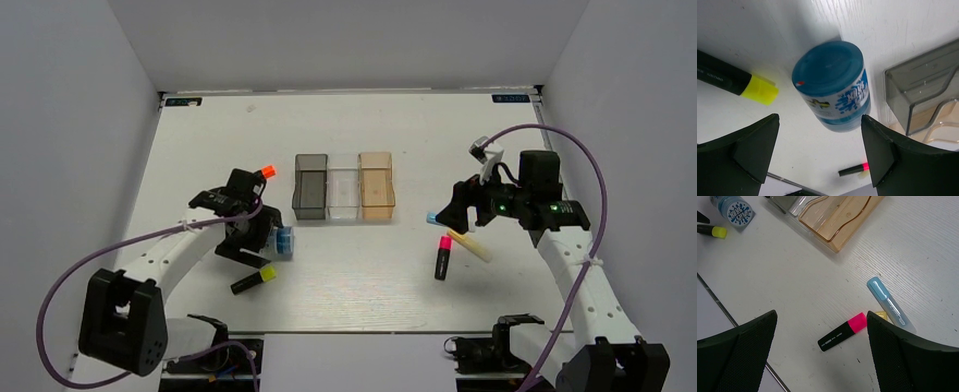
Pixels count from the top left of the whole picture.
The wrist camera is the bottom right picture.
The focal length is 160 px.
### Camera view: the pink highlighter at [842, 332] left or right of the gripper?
Right.

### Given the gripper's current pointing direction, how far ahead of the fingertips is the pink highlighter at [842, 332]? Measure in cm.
5.3 cm.

